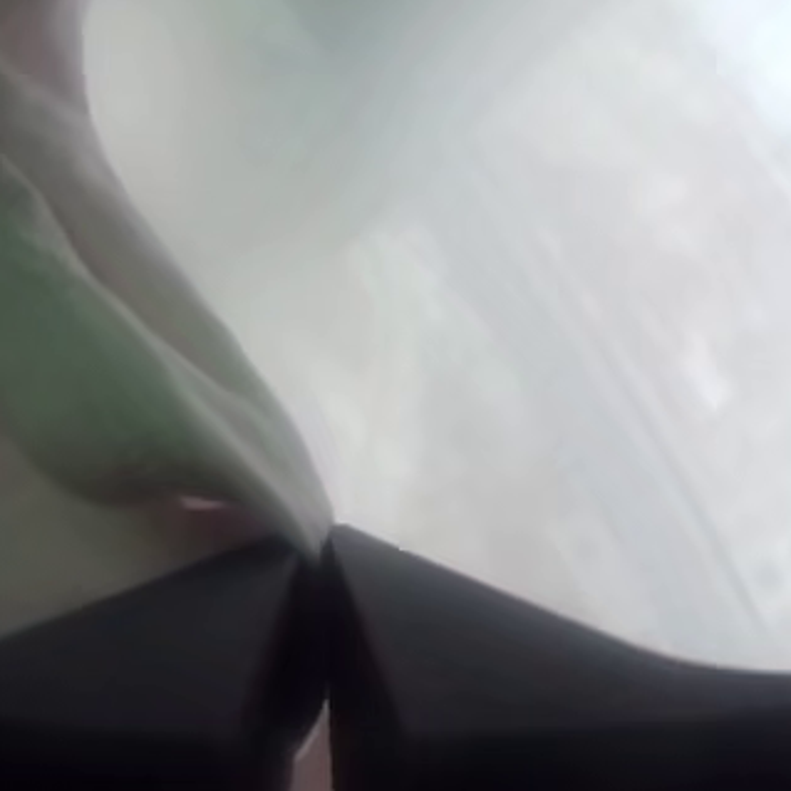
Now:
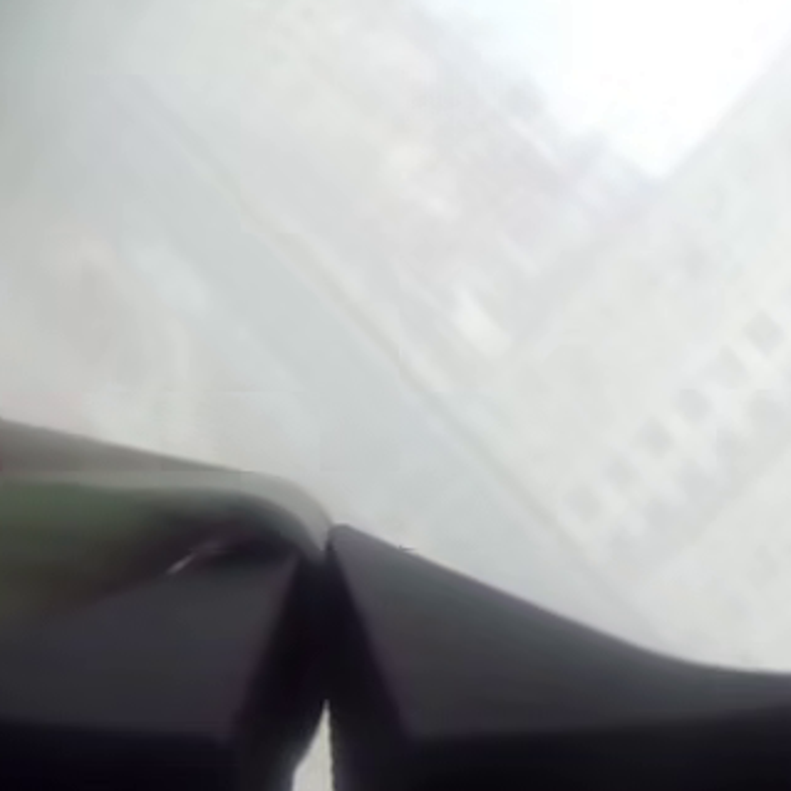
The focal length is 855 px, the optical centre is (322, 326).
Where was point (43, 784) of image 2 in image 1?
on the gripper
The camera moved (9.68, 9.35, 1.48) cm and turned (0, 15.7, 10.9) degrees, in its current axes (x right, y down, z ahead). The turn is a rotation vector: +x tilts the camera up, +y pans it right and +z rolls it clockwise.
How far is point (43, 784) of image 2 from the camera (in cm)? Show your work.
In image 1: it moves with the camera, so can't triangulate
Depth by eye ≈ 3.7 cm
